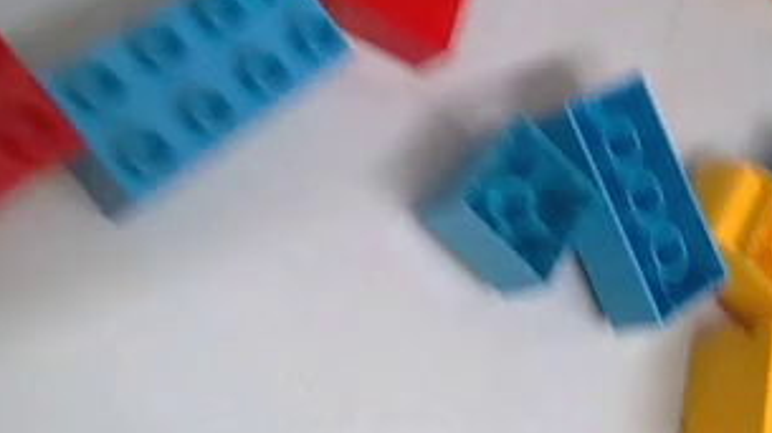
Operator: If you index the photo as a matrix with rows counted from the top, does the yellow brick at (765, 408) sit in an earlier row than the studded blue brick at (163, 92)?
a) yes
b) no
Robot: b
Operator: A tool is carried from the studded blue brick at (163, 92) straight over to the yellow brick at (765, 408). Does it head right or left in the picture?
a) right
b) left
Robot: a
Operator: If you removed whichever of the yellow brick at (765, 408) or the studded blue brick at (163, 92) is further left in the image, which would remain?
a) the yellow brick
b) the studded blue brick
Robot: a
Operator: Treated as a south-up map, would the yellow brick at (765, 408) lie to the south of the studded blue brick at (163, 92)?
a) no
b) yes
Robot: a
